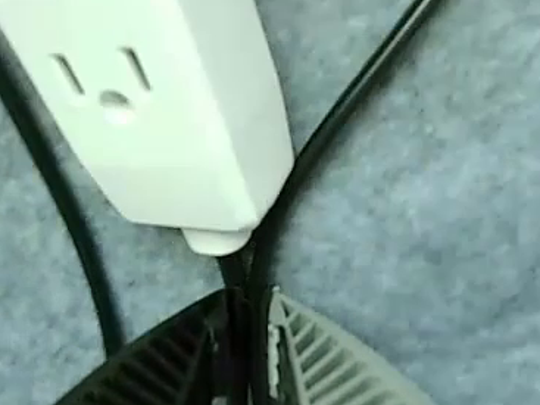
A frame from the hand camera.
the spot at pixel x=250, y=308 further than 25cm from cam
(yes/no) no
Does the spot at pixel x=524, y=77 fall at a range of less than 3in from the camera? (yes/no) no
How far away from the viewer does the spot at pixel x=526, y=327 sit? 11.2cm
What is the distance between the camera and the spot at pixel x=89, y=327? 13.0cm
